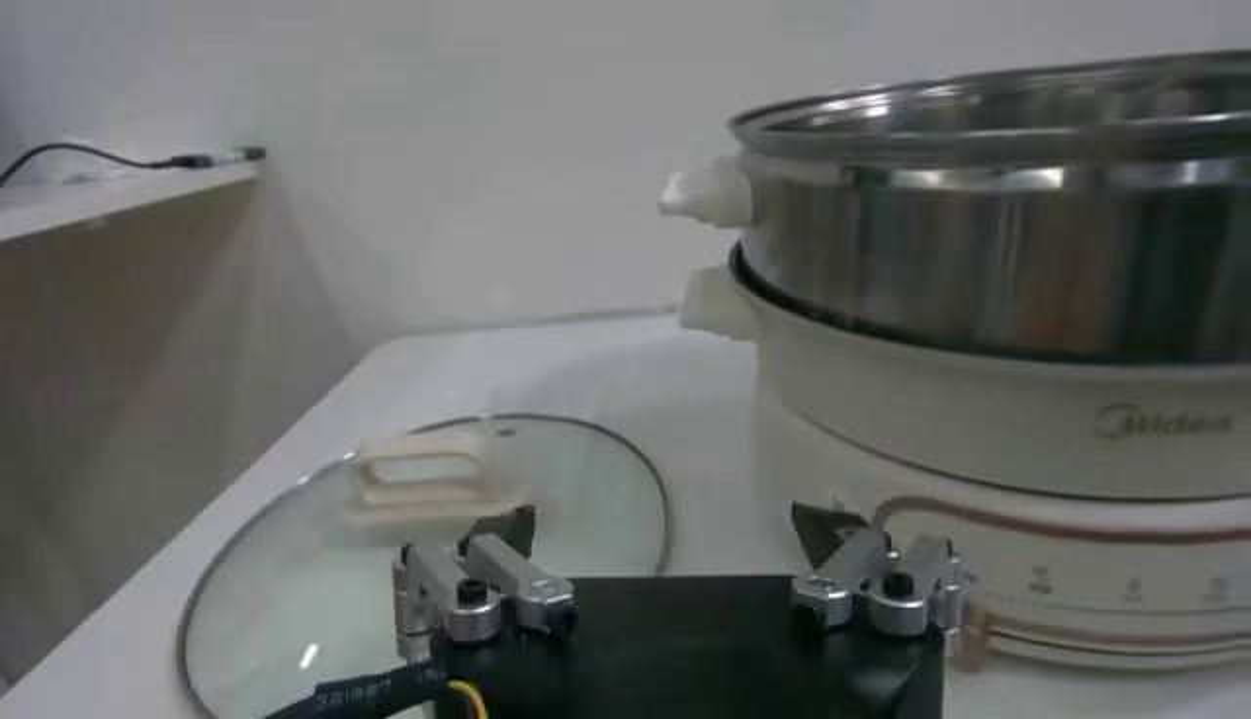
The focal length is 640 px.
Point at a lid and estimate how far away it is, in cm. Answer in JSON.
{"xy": [288, 620], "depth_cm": 35.4}
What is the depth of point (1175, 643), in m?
0.246
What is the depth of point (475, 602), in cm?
15.4
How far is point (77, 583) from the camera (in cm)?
94.3
